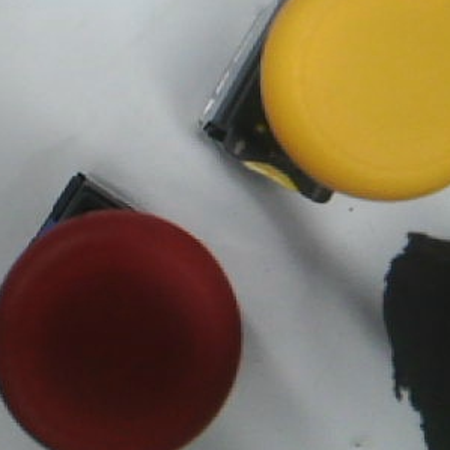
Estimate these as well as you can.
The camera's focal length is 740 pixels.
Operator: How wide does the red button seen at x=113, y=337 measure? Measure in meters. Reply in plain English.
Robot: The breadth of the red button seen at x=113, y=337 is about 0.038 m.
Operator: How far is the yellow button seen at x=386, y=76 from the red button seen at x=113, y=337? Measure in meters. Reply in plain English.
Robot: As the crow flies, the yellow button seen at x=386, y=76 to the red button seen at x=113, y=337 is 0.057 m.
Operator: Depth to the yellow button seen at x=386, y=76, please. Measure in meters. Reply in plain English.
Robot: Seen from the camera, the yellow button seen at x=386, y=76 lies at a depth of 0.112 m.
